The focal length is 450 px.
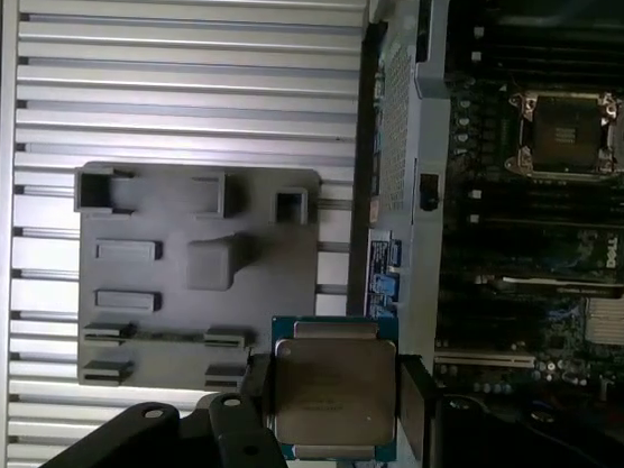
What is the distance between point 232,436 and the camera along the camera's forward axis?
9.5 centimetres

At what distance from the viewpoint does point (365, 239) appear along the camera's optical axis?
395 mm

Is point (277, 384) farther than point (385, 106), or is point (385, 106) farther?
point (385, 106)

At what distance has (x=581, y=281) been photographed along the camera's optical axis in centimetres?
32.3

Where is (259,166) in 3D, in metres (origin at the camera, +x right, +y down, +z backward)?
(-0.048, -0.062, -0.408)

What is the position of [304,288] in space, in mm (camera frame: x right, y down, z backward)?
(-7, 51, -409)

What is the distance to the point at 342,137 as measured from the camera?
0.41 m

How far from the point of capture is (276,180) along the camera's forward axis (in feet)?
1.32

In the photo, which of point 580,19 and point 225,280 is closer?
point 225,280

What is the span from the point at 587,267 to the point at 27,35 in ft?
1.81

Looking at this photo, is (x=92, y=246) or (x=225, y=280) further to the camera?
(x=92, y=246)

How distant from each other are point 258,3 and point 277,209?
19.0 cm

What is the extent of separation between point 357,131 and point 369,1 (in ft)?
0.35

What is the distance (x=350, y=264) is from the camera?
0.40 metres

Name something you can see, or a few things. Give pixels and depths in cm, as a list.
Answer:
- fixture plate [200,275]: 26.7 cm
- cpu [332,393]: 15.6 cm

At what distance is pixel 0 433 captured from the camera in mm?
413

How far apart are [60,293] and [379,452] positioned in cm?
36.5

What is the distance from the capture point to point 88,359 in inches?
15.92
